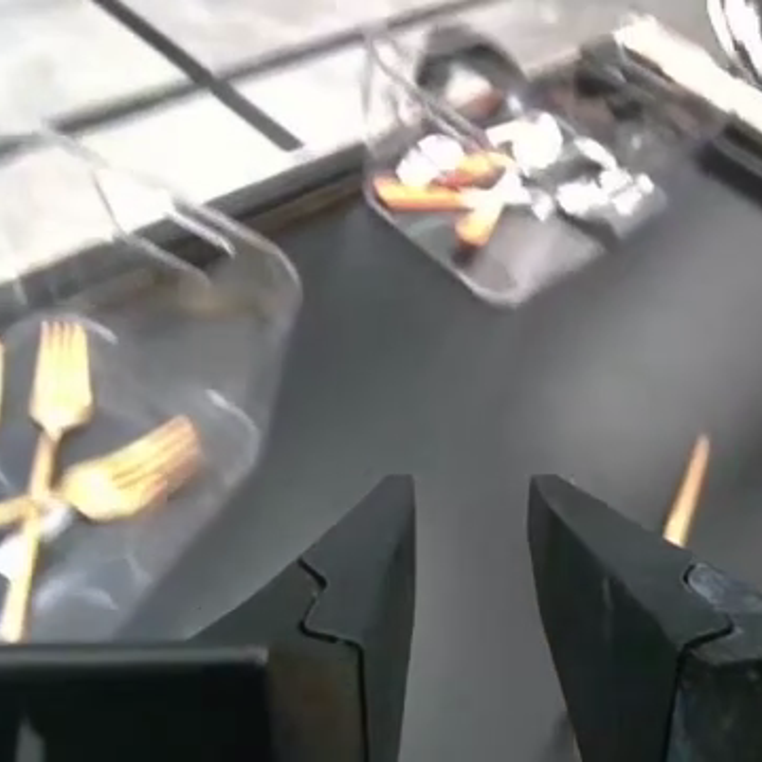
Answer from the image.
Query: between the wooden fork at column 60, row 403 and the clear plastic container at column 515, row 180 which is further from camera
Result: Farther: the clear plastic container
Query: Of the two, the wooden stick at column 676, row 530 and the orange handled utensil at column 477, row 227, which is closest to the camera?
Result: The wooden stick is closer to the camera.
